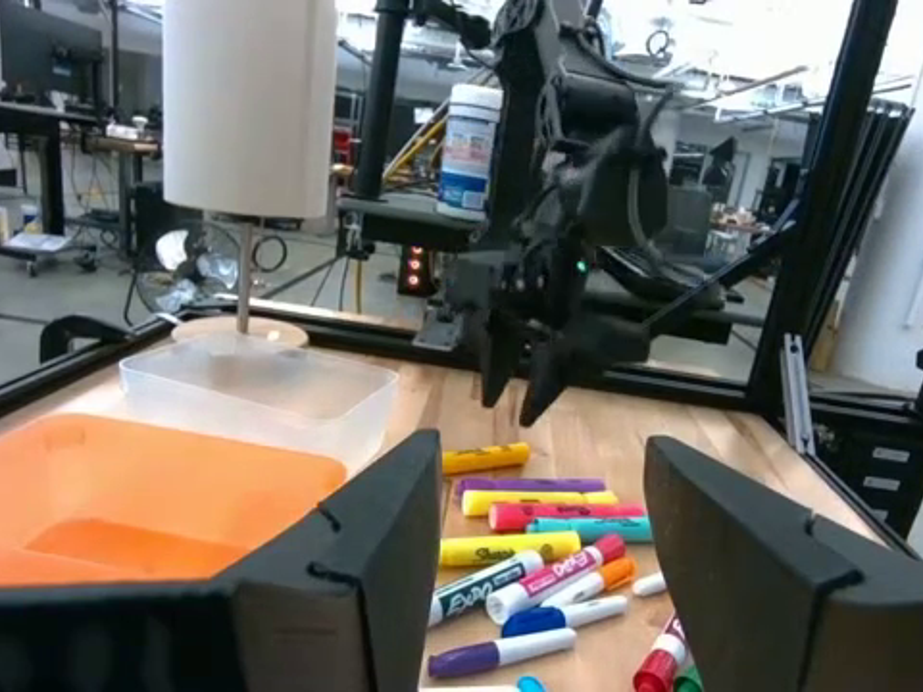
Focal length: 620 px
Relative to the gripper, the orange bin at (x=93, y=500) is on the left.
From the fingertips, the distance to the yellow marker at (x=477, y=498) comes to 326 mm.
The gripper's vertical error to the orange bin, expressed in its own frame, is 163 mm down.
